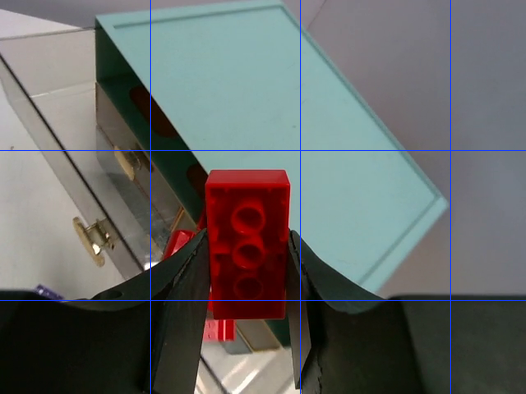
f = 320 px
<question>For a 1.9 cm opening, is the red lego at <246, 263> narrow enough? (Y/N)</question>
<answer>N.</answer>
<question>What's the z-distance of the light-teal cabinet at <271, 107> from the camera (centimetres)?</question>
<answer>31.1</answer>
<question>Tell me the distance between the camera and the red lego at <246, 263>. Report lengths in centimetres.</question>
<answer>13.0</answer>
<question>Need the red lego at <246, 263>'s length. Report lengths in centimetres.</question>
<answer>6.3</answer>
